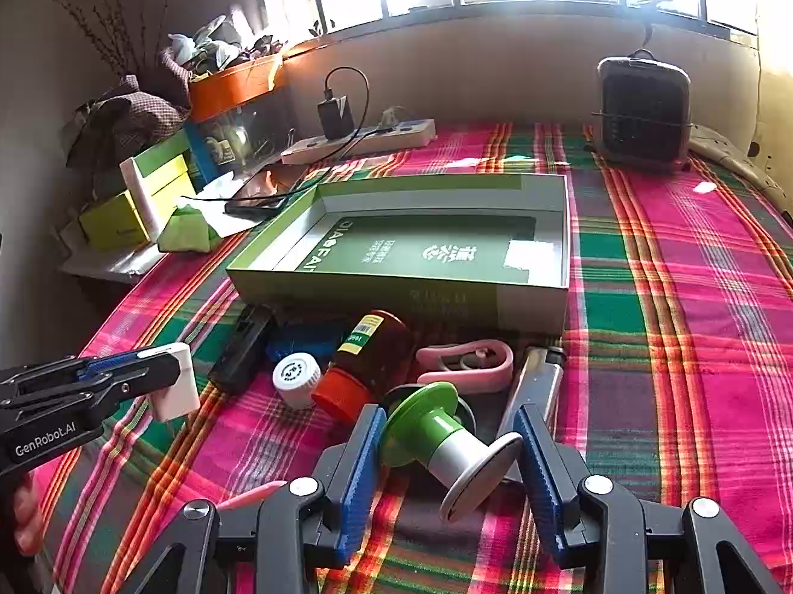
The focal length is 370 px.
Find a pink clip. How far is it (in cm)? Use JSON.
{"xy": [470, 378], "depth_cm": 17.5}
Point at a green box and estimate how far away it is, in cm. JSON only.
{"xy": [470, 249], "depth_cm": 27.7}
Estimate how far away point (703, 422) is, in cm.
15.0
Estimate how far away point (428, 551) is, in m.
0.13
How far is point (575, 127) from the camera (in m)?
0.51
